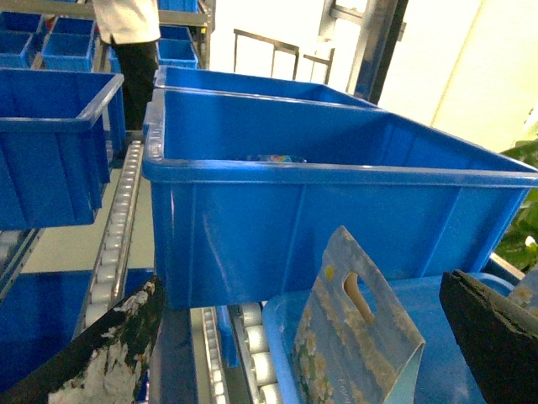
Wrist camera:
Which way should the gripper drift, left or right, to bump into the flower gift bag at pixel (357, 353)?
Right.
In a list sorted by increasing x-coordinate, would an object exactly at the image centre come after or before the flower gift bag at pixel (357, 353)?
Before.
